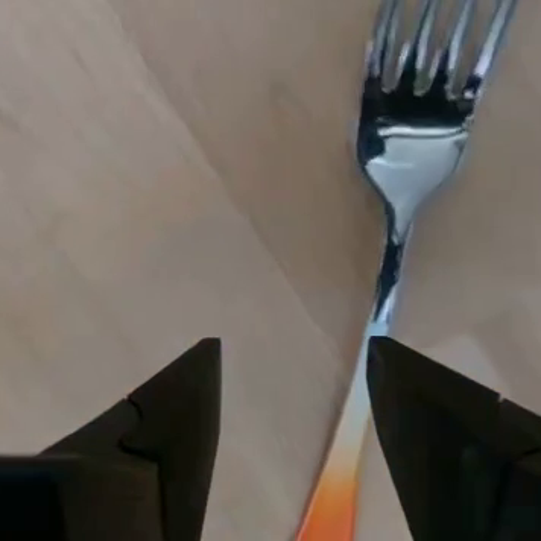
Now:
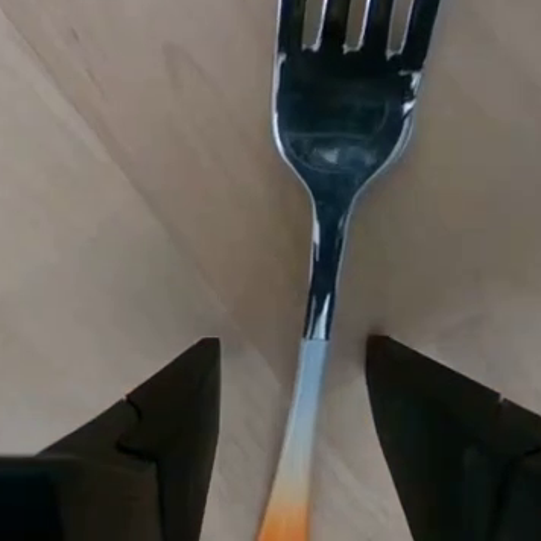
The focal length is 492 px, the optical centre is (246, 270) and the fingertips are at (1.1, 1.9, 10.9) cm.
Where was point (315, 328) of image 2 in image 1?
[378, 316]
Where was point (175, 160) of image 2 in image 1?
[269, 176]
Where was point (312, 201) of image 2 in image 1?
[382, 209]
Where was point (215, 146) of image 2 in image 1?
[303, 166]
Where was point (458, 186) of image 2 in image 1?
[501, 200]
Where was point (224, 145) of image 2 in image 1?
[311, 165]
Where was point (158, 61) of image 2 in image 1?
[264, 98]
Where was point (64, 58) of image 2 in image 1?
[184, 93]
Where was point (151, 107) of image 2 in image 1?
[253, 134]
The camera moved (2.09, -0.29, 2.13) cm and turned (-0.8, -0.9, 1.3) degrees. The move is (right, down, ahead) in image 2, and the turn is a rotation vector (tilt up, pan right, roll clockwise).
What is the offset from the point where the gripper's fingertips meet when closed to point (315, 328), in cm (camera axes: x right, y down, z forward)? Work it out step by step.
Same point in image 1: (378, 316)
Lens distortion: small
Without the rotation = (378, 316) rotated by (0.8, 0.9, -1.3) degrees = (387, 306)
Parallax in x = 387 - 315 = 72 px
Pixels from centre = 387 - 246 = 141 px
Depth = (focal length * move right - pixels from centre * move ahead) / parallax = (492 * 2.09 - 141 * 2.13) / 72 = (1028.28 - 300.33) / 72 = 727.95 / 72 = 10.1 cm
Right of the camera = (x - centre x) * depth / focal length = (315 - 246) * 10.1 / 492 = 1.4 cm
Down from the camera = (y - centre y) * depth / focal length = (328 - 270) * 10.1 / 492 = 1.2 cm
Offset = (right, down, depth) - fingertips = (1.4, 1.2, 10.1) - (1.1, 1.9, 10.9) = (0.3, -0.7, -0.8) cm
Between the fingers? yes
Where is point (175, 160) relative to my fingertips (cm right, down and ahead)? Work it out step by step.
Same point in image 1: (269, 176)
Lens distortion: small
Without the rotation = (269, 176) rotated by (0.8, 0.9, -1.3) degrees = (275, 168)
Parallax in x = 275 - 175 = 100 px
Pixels from centre = 275 - 246 = 29 px
Depth = (focal length * move right - pixels from centre * move ahead) / parallax = (492 * 2.09 - 29 * 2.13) / 100 = (1028.28 - 61.77) / 100 = 966.51 / 100 = 9.7 cm
Right of the camera = (x - centre x) * depth / focal length = (175 - 246) * 9.7 / 492 = -1.4 cm
Down from the camera = (y - centre y) * depth / focal length = (160 - 270) * 9.7 / 492 = -2.2 cm
Offset = (right, down, depth) - fingertips = (-1.4, -2.2, 9.7) - (1.1, 1.9, 10.9) = (-2.5, -4.1, -1.2) cm
Between the fingers? no
